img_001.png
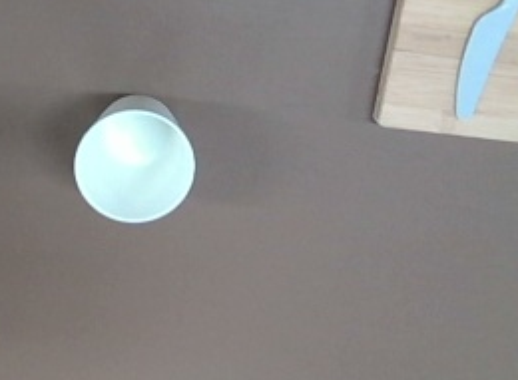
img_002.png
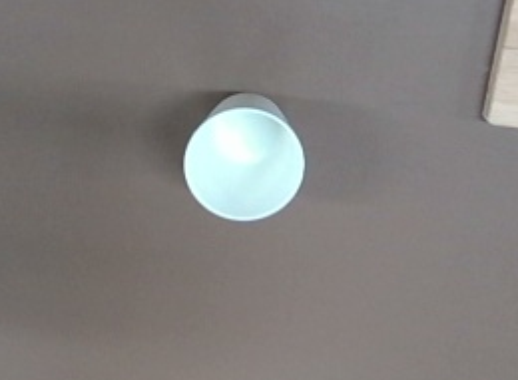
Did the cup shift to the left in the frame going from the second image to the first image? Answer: Yes
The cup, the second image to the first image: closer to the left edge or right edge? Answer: Left edge
